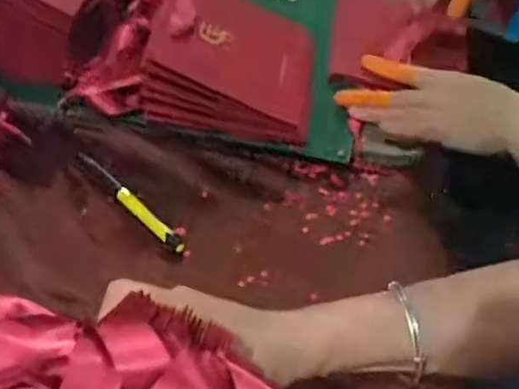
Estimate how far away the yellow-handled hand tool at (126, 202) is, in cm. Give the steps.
Edge pixels: (79, 152), (184, 252)
Physical size parallel to the image plane ≈ 11.5 cm
Size in pixels = √((184 - 79)² + (252 - 152)²) = 145 px
Focal length ≈ 610 px
Distance from the camera = focal length × physical size / size in pixels = 610 × 11.5 / 145 = 48.4 cm
